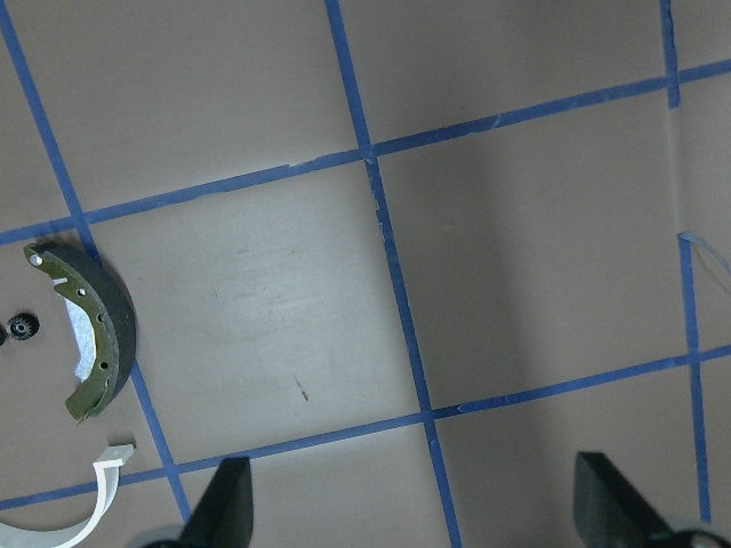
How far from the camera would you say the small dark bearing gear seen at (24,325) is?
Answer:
approximately 44.1 centimetres
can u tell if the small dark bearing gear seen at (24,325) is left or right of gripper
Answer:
left
